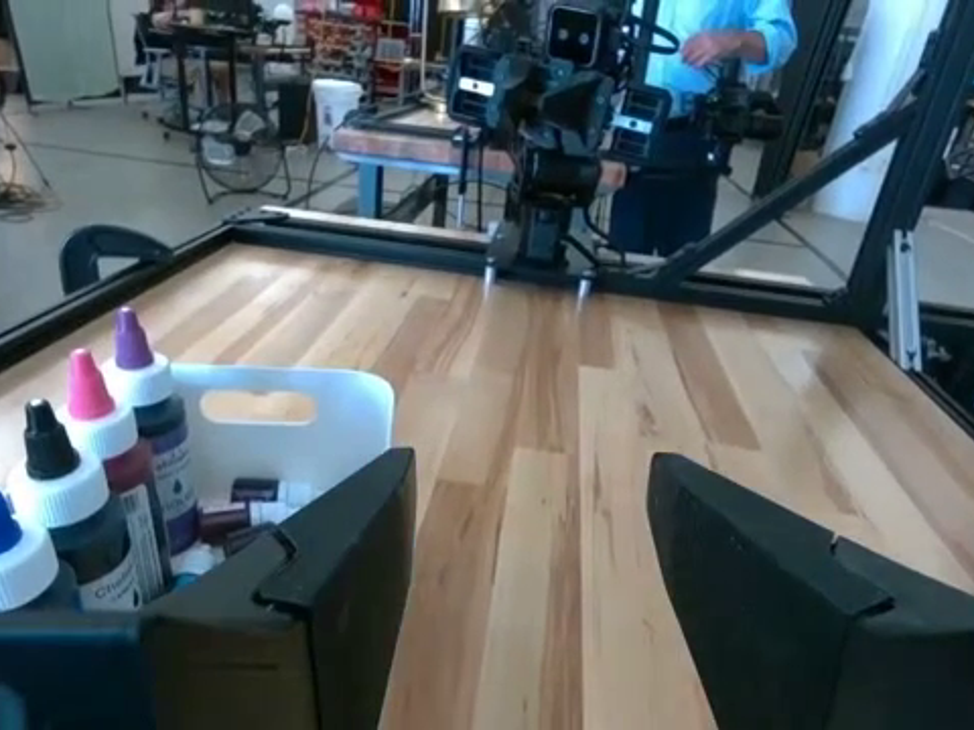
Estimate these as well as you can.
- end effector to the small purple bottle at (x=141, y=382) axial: 16.2 cm
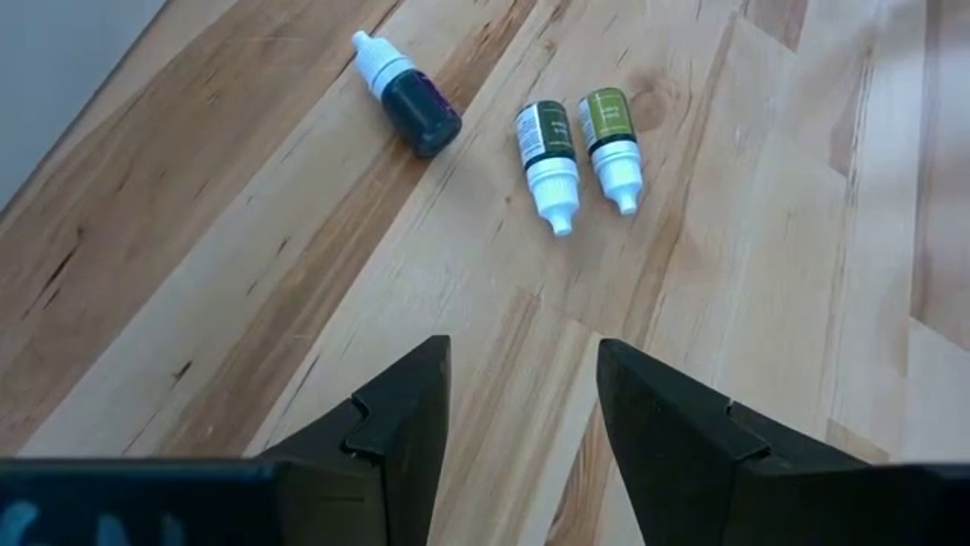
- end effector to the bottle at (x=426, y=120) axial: 7.8 cm
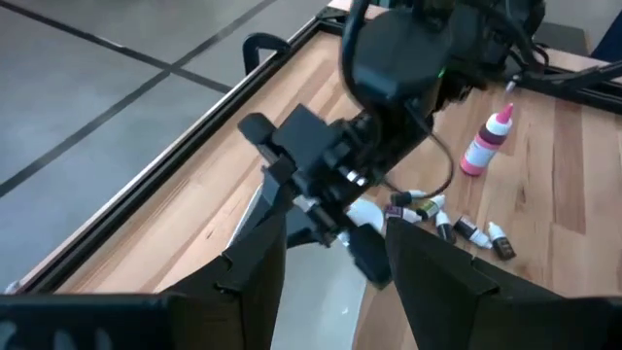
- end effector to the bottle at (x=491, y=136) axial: 31.4 cm
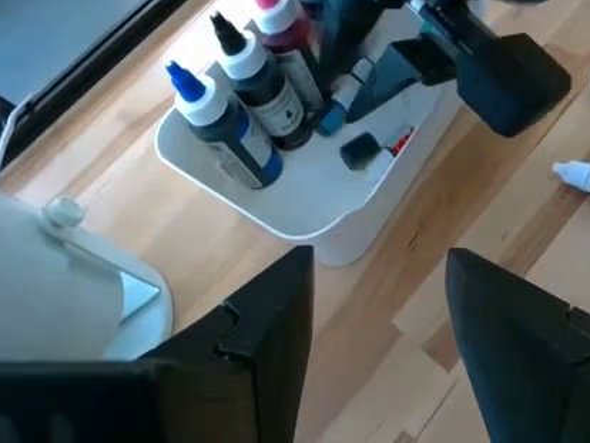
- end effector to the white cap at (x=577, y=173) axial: 17.8 cm
